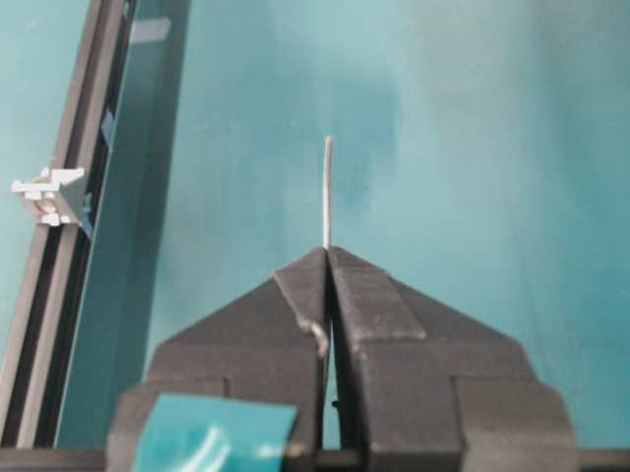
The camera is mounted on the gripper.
Prompt: Find the distance between the surface at (197, 417) and the camera. [centimeters]
Response: 6.8

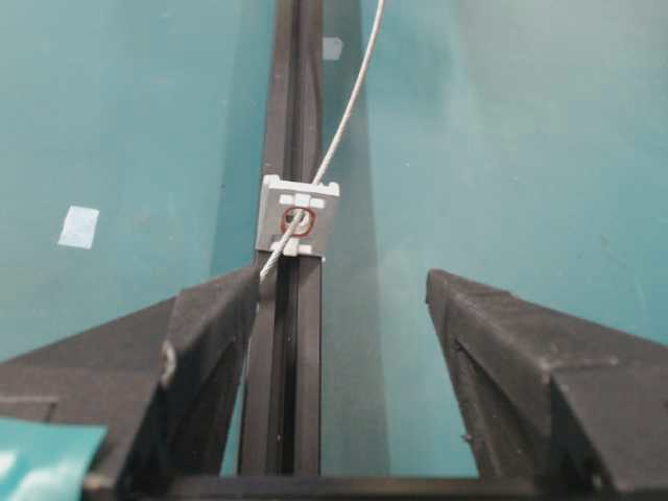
Prompt: Find the distance between the surface at (578, 355) and the camera. [centimeters]
Response: 8.8

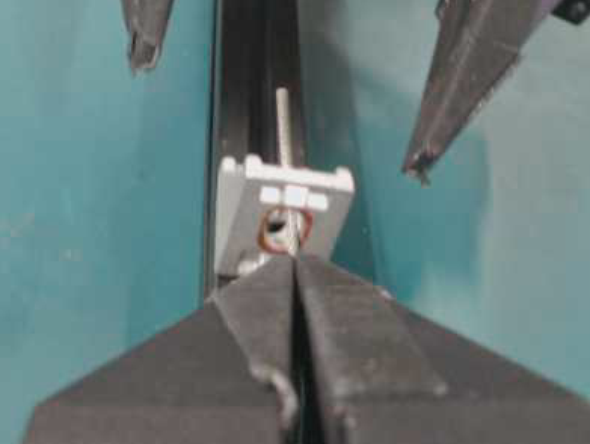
Prompt: Find the distance between the surface at (263, 210) and the camera. [centimeters]
Response: 17.0

